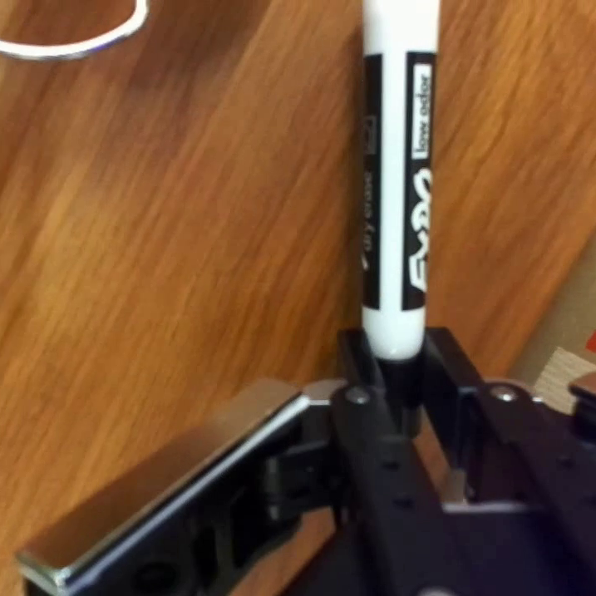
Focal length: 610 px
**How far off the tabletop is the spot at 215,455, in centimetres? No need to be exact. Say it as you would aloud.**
seven centimetres

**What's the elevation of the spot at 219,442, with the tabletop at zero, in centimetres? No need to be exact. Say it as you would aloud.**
seven centimetres

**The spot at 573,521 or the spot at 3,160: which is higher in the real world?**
the spot at 573,521

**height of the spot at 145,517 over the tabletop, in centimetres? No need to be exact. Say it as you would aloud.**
eight centimetres

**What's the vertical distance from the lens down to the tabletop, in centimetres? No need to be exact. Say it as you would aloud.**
seventeen centimetres

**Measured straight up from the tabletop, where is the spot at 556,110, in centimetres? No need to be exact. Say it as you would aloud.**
zero centimetres

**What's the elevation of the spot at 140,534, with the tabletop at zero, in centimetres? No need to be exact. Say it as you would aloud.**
nine centimetres

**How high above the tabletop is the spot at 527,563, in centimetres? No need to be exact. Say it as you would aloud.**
eleven centimetres

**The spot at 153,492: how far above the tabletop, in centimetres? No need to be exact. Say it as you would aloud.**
eight centimetres

